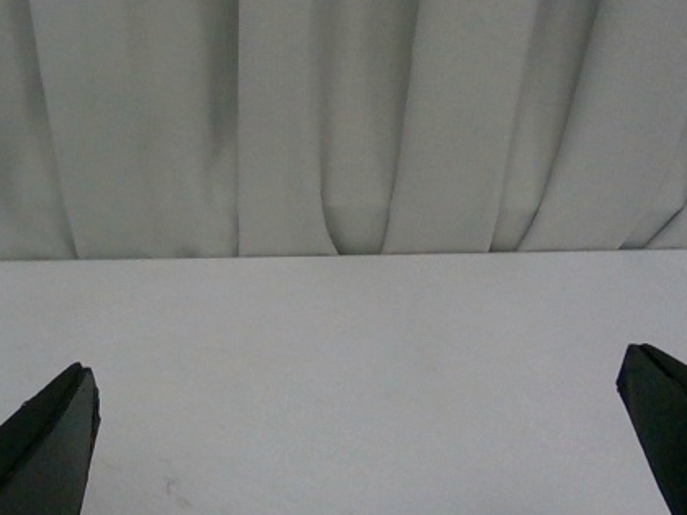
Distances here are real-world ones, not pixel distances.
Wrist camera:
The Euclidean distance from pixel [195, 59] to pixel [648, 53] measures 31 centimetres.
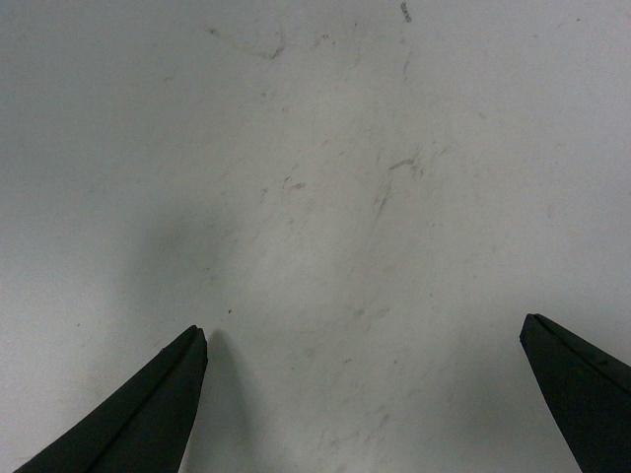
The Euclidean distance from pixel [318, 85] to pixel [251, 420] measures 10 centimetres.
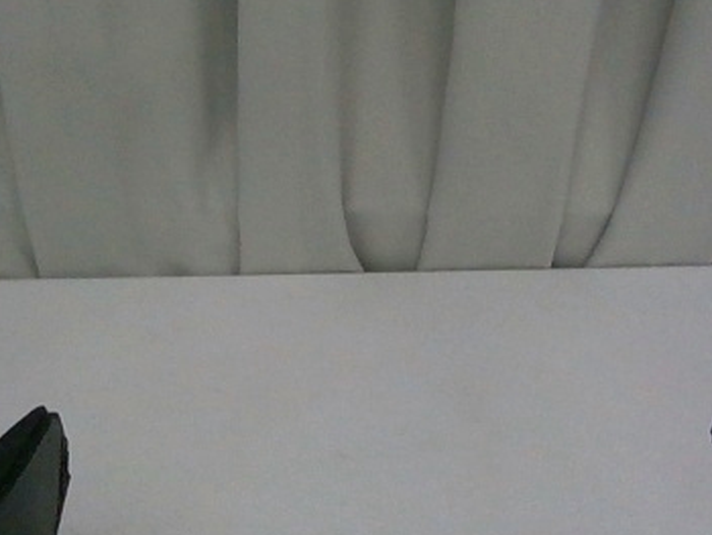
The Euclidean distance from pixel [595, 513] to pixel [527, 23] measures 26 centimetres.
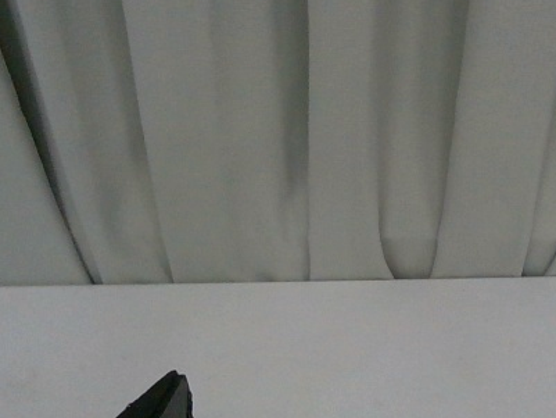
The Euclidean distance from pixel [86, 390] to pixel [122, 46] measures 28 centimetres.
